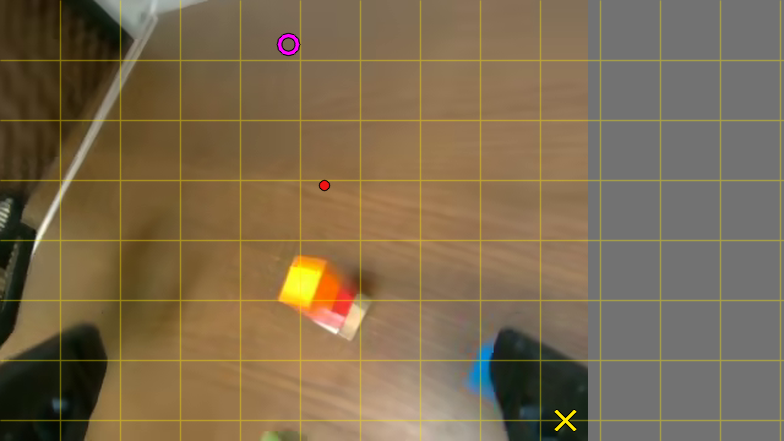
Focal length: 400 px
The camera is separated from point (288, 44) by 22.1 inches.
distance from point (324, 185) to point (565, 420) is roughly 13.6 inches
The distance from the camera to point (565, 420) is 2.8 inches.
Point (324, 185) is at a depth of 16.0 inches.
